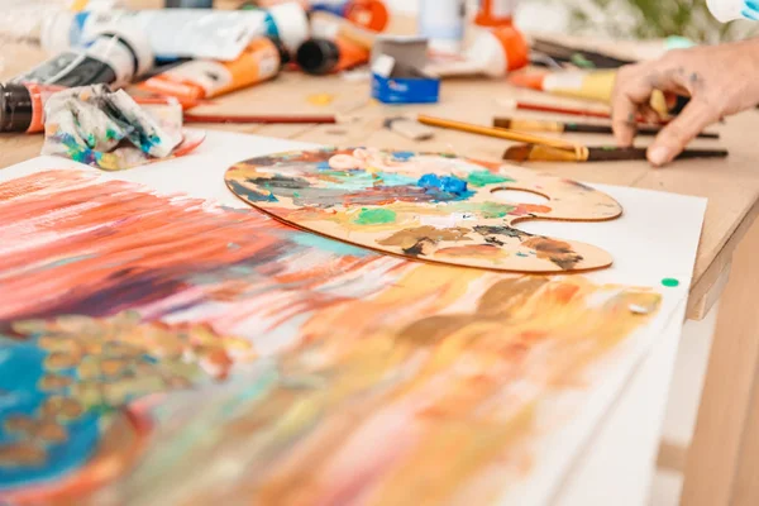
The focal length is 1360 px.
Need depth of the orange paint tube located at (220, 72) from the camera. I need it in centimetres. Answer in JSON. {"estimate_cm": 130.2}
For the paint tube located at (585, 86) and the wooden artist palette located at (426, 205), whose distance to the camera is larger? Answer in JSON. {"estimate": "paint tube"}
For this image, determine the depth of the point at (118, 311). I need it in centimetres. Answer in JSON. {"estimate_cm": 83.4}
